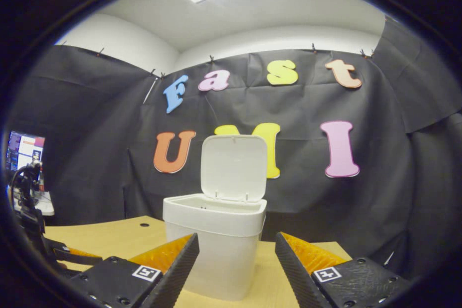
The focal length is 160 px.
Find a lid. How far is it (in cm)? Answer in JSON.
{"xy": [234, 153], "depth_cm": 44.0}
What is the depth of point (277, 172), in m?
0.72
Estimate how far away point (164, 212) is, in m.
0.28
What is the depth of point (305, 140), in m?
0.69
